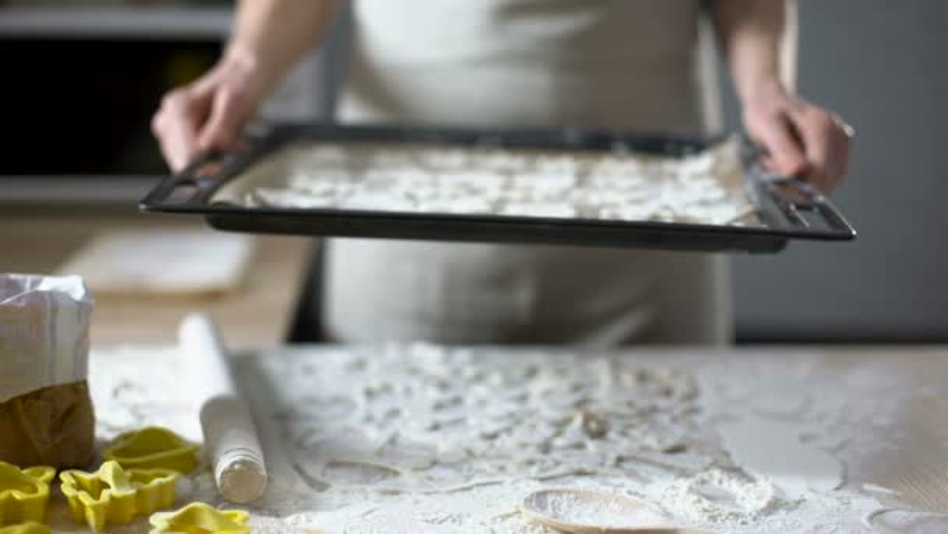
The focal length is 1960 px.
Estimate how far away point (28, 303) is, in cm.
130.7
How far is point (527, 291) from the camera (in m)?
1.89
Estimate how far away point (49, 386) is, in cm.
132.7
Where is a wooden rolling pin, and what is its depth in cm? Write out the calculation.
Position in the image: (225, 416)
Endpoints: (195, 314), (248, 501)
Span in the image = √((248 - 195)² + (501 - 314)²) = 194 px
Actual span ≈ 13.7 cm
Depth = focal length · actual span / span in the image = 1960 · 13.7 / 194 = 138.4 cm
